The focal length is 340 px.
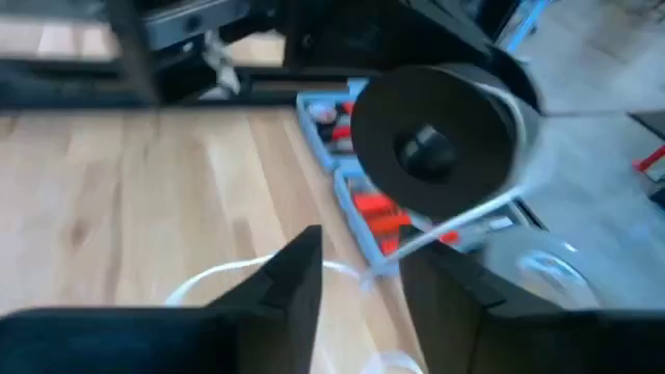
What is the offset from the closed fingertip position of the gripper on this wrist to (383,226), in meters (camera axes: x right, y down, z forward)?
(0.041, 0.023, 0.218)

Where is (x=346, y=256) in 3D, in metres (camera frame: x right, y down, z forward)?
(0.014, 0.067, 0.318)

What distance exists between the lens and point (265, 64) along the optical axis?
0.47 m

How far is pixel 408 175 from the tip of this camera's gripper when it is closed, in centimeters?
4.2

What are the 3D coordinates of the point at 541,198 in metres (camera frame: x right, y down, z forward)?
(1.155, 0.077, 1.829)

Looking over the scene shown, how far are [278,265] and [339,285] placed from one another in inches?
9.18

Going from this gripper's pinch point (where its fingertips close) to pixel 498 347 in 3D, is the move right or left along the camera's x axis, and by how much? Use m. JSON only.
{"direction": "right", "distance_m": 0.017}

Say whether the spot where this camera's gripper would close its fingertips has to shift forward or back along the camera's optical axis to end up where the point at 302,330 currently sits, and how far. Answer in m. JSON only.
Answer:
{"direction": "back", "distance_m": 0.040}

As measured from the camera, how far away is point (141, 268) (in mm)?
264

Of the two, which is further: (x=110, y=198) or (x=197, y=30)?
(x=110, y=198)

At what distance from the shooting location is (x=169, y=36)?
0.11 m

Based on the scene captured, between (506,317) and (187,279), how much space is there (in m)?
0.26

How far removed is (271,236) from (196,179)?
0.321 feet

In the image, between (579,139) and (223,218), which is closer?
(223,218)

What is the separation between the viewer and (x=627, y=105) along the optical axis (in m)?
3.03

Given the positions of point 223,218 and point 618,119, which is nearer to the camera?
point 223,218

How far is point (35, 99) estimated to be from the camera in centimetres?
33.1

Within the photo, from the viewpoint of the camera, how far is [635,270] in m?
1.63

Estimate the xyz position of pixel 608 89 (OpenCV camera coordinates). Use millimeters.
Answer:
(2646, -907, 3174)

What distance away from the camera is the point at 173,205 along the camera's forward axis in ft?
1.01

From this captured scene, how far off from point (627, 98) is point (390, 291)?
404.6 centimetres

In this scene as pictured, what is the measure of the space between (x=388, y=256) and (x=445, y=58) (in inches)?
8.19

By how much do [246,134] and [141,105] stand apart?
12.1cm

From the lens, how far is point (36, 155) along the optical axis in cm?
30.7

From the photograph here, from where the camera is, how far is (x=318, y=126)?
409mm

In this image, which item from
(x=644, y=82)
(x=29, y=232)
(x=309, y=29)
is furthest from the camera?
(x=644, y=82)

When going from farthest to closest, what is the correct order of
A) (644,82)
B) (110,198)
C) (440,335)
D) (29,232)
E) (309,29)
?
(644,82)
(110,198)
(29,232)
(309,29)
(440,335)
